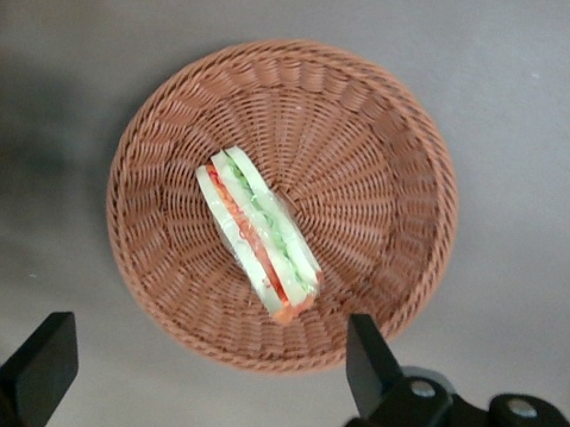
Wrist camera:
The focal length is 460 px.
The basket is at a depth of 39.4 cm.
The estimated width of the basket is 29.1 cm.
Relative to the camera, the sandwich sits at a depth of 35.6 cm.
